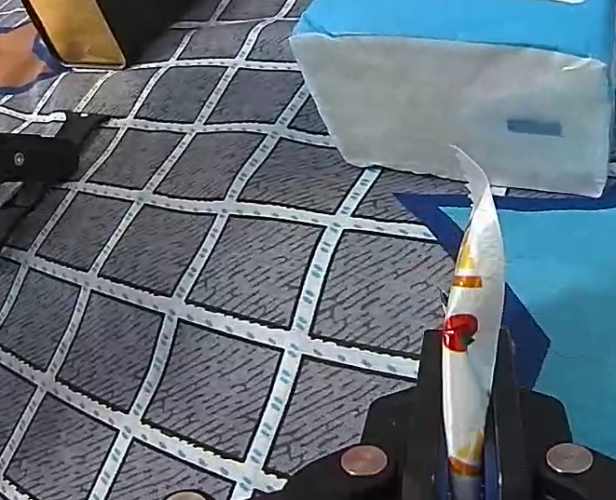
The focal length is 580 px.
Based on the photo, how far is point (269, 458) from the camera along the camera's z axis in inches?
5.61

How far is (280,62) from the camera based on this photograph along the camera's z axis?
24.3 centimetres

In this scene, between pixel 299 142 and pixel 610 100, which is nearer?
pixel 610 100

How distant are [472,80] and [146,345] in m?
0.124

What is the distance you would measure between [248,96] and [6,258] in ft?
0.418

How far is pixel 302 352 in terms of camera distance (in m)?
0.157

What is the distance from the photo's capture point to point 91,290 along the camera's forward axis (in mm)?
196

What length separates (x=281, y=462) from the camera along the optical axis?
14.1 centimetres

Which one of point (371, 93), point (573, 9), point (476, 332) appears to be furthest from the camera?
point (371, 93)

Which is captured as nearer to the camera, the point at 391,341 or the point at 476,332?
the point at 476,332

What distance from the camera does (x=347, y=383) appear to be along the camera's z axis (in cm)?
14.7

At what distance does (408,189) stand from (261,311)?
59 millimetres

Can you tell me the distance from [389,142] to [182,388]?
0.097m

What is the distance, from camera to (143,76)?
0.897 feet

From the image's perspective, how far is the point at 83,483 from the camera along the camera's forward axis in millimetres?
154

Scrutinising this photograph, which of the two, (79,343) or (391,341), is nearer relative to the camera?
(391,341)

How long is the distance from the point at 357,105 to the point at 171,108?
0.114 m

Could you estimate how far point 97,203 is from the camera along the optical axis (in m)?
0.223

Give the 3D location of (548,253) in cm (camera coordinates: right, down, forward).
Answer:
(6.5, 0.2, 14.7)

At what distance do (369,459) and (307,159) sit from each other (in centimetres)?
13.7

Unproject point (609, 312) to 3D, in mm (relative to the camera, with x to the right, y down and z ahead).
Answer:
(75, 17, 131)

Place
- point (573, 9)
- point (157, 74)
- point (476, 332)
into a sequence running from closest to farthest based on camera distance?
point (476, 332)
point (573, 9)
point (157, 74)

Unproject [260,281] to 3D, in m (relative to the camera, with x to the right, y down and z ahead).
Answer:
(-0.015, 0.010, 0.174)
